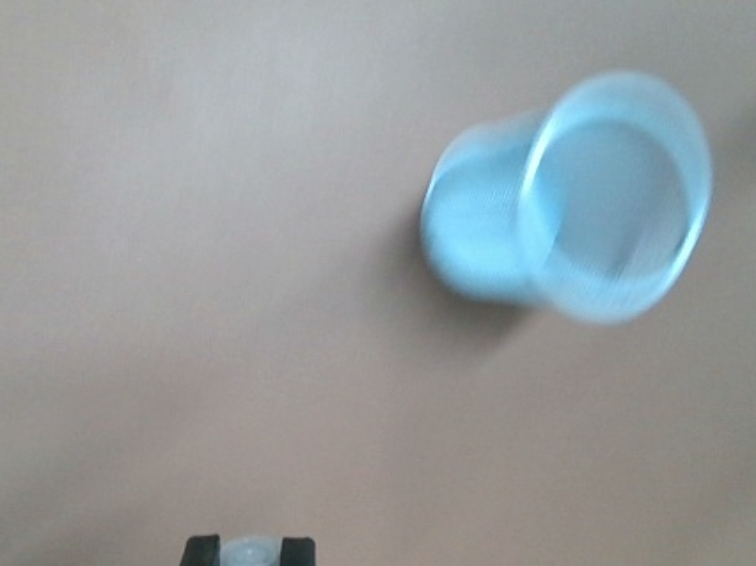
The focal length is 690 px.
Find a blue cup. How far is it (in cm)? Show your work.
Position in the image: (575, 224)
Edges: (438, 160), (706, 217)
Span in the image = √((706 − 438)² + (217 − 160)²) = 274 px
Physical span ≈ 13.1 cm
Depth = focal length × physical span ÷ span in the image = 690 × 13.1 ÷ 274 = 33.0 cm
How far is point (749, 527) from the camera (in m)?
0.434
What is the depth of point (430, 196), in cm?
36.1
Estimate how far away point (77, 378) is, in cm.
33.0
